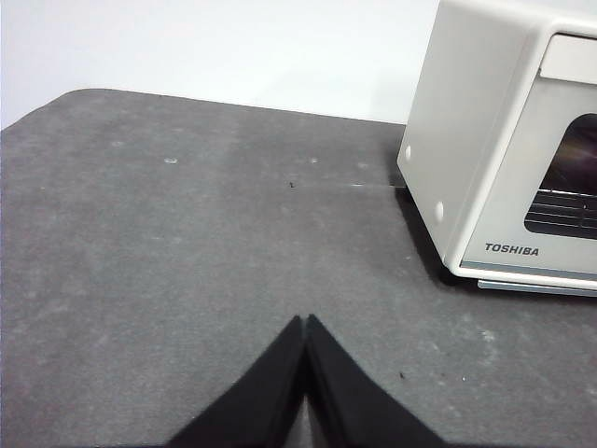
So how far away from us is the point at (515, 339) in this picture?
31.4 centimeters
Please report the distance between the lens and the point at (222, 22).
64.6 centimeters
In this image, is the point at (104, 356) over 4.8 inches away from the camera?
Yep
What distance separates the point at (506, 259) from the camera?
32.3 centimeters
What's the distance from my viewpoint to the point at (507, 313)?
33.8 centimeters
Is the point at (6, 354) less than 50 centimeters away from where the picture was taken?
Yep
